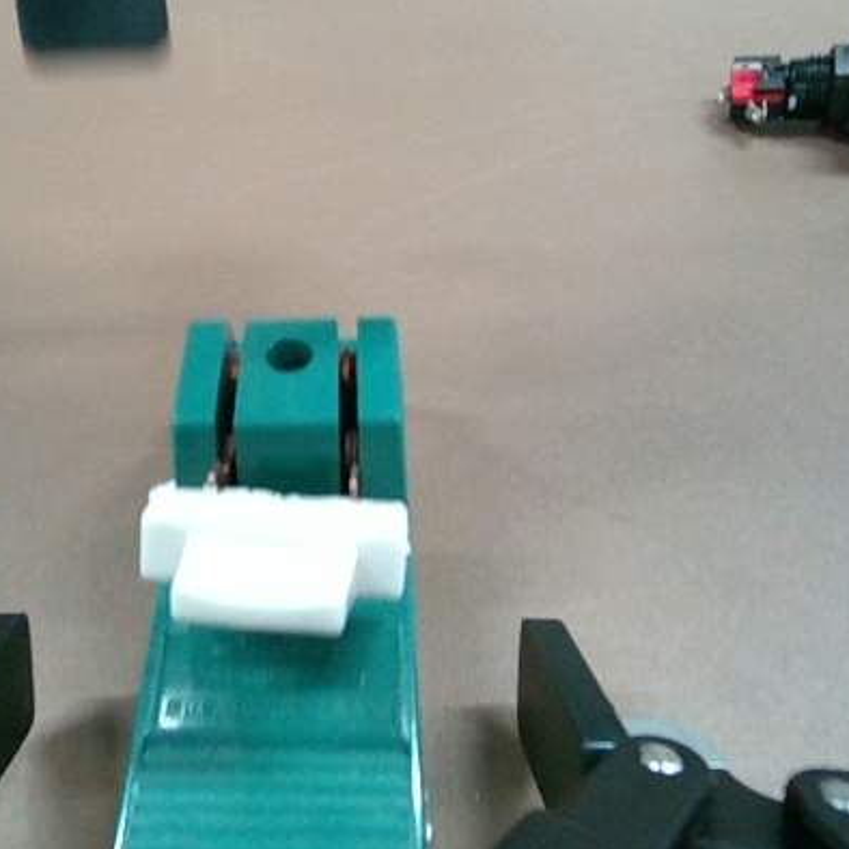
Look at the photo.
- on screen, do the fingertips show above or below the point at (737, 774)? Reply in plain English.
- In the photo, the fingertips are above the point at (737, 774).
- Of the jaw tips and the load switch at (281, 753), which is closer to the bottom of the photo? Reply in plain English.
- The load switch at (281, 753) is nearer the bottom of the photo than the jaw tips.
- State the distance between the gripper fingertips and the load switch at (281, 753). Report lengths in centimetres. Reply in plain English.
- Around 4.4 centimetres to the load switch at (281, 753).
